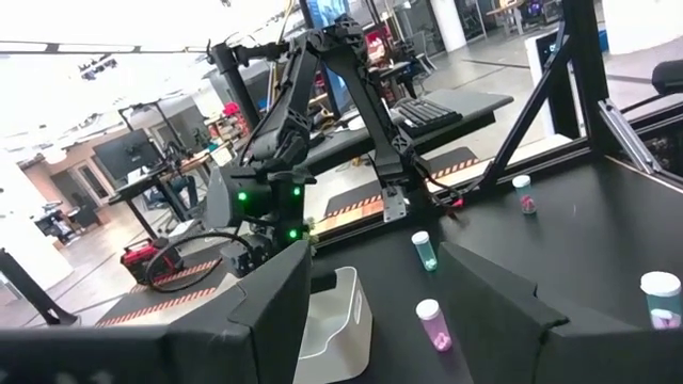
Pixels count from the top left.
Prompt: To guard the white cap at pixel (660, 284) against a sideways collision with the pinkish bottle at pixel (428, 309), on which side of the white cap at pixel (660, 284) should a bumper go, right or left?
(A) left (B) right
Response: A

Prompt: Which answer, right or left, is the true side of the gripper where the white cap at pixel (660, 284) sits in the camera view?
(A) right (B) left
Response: A

